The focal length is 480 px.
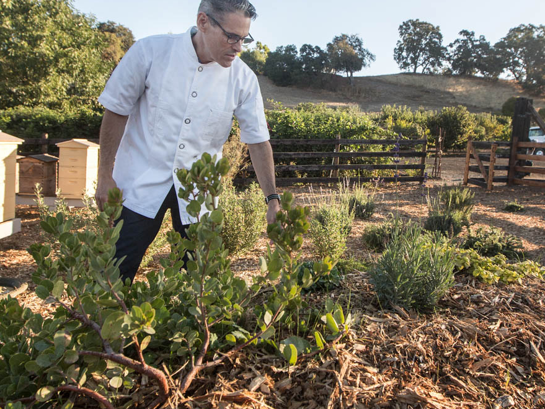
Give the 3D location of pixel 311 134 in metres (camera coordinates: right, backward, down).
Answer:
(1.38, -16.44, -2.38)

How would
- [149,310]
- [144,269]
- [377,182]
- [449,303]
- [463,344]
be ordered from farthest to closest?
[377,182] > [144,269] > [449,303] > [463,344] > [149,310]

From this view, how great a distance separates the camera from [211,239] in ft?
4.74

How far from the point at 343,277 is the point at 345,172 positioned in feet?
37.6

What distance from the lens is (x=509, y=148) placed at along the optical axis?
46.7ft

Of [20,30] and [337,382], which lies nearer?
[337,382]

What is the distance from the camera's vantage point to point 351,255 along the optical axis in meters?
5.76

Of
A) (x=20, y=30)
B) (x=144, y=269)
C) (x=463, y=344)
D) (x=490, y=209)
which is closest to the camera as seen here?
(x=463, y=344)

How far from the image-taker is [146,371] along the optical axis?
1.49 meters

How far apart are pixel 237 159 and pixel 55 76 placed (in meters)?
18.9

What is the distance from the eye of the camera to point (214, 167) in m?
1.51

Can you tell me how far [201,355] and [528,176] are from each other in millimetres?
16288

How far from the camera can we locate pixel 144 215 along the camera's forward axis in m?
2.71

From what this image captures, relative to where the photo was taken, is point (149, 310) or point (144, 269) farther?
point (144, 269)

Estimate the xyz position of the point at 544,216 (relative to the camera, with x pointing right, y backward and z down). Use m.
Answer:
(5.49, -9.27, 0.25)

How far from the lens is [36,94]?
24547 millimetres

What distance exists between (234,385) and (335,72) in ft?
174

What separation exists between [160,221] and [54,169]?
574 centimetres

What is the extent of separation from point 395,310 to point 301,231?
1.13 metres

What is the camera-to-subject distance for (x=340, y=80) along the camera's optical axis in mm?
51648

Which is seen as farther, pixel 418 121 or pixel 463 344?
pixel 418 121

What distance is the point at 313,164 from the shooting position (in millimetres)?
14918

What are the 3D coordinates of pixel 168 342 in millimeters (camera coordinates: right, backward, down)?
(-385, -1859, 520)
